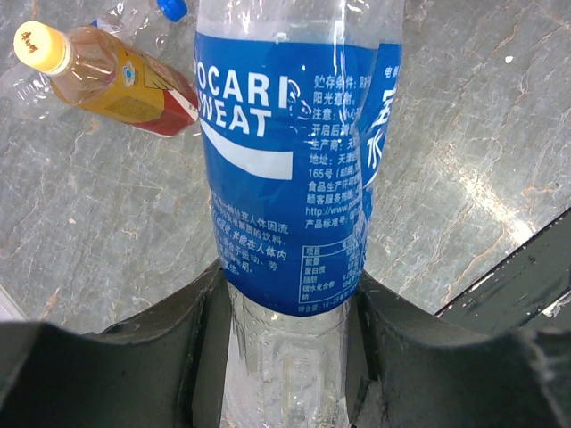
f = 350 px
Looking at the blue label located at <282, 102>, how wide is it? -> About 4.0 cm across.
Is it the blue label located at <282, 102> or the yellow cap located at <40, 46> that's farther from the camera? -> The yellow cap is the farther one.
